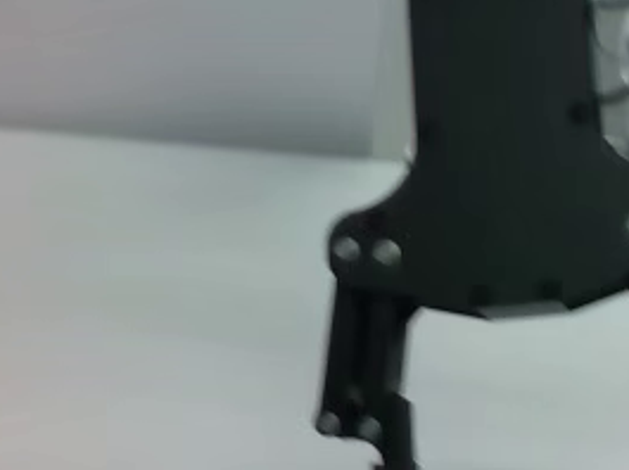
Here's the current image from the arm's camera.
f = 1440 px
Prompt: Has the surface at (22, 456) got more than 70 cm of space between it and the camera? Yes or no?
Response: No.

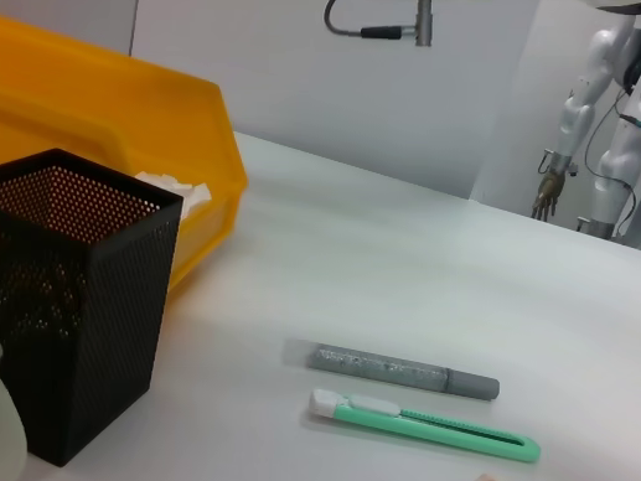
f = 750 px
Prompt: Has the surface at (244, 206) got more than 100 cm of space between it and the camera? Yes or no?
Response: No.

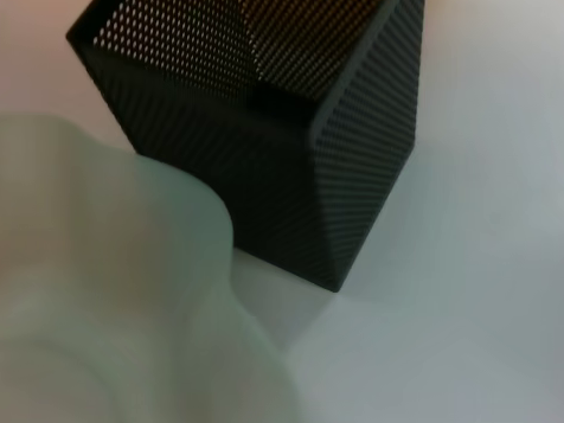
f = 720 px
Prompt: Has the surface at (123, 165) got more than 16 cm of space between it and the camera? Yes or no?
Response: Yes.

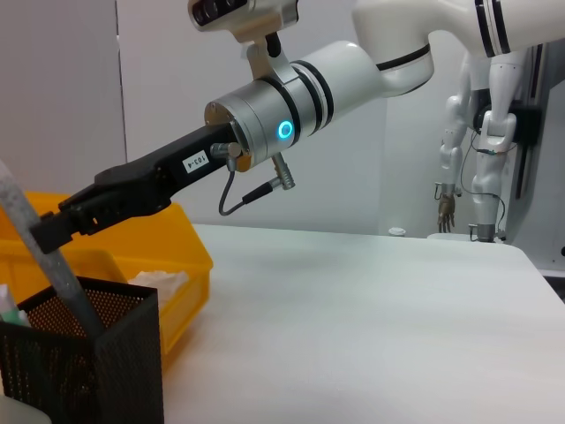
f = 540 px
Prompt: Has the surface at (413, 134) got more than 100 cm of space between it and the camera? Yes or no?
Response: Yes.

